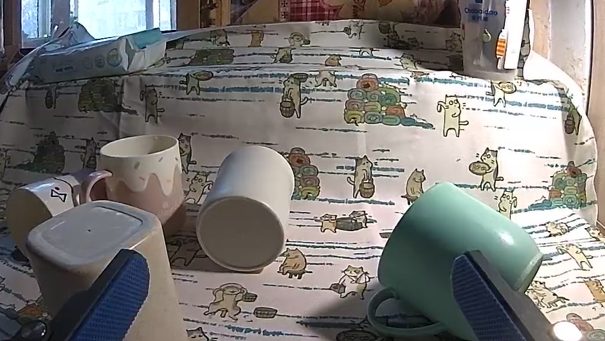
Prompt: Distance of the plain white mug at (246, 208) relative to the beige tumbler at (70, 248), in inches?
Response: 6.0 inches

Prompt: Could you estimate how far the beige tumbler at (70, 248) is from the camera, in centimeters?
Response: 13.8 centimeters

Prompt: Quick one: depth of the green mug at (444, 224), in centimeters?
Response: 21.1 centimeters

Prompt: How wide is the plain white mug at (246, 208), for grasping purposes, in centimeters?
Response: 6.8 centimeters

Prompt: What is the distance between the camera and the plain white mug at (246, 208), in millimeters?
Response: 277 millimeters

